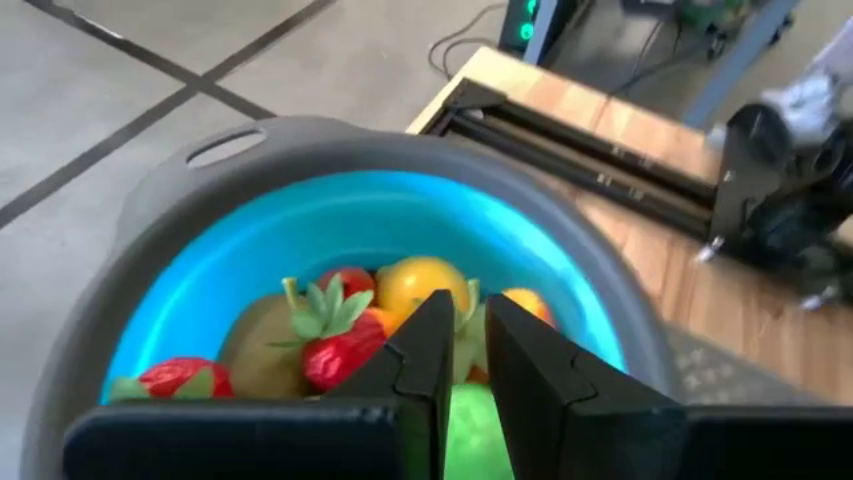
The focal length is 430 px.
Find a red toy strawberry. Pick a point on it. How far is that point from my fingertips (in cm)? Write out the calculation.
Where the fingertips would meet: at (469, 319), depth: about 11.0 cm
Red toy strawberry: at (341, 334), depth: about 14.8 cm
Ahead = object depth - fingertip depth = 14.8 - 11.0 = 3.8 cm
Right of the fingertips: about -4.0 cm
Down from the fingertips: about 1.2 cm
Distance = sqrt(ahead^2 + right^2 + down^2) = sqrt(3.8^2 + (-4.0)^2 + 1.2^2) = 5.6 cm
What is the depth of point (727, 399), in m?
0.224
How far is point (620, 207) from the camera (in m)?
0.471
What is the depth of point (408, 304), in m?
0.184
